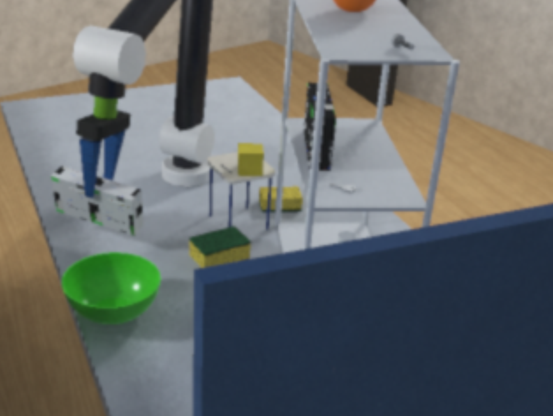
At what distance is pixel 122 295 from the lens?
4.442ft

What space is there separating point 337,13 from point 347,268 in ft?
2.630

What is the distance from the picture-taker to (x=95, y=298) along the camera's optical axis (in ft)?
4.393

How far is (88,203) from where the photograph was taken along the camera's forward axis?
1.457m

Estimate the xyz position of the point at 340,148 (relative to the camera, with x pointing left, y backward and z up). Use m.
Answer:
(-0.111, -1.388, 0.104)

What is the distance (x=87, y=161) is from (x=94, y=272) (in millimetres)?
201

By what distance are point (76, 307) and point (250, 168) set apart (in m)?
0.446

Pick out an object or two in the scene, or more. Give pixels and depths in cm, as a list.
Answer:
- bowl [111, 286]: 136.1 cm
- block [250, 159]: 149.2 cm
- box [328, 127]: 127.0 cm

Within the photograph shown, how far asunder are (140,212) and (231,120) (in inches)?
26.98

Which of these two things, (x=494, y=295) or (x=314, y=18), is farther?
(x=314, y=18)

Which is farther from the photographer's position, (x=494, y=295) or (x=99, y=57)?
(x=99, y=57)

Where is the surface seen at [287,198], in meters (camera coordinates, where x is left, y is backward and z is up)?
(-0.023, -1.648, 0.020)

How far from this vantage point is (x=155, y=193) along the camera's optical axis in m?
1.704

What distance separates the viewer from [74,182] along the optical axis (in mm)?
1440

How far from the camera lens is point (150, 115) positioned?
208.6cm

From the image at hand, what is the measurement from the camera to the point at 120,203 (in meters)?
1.425

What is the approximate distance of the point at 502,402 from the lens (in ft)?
2.446
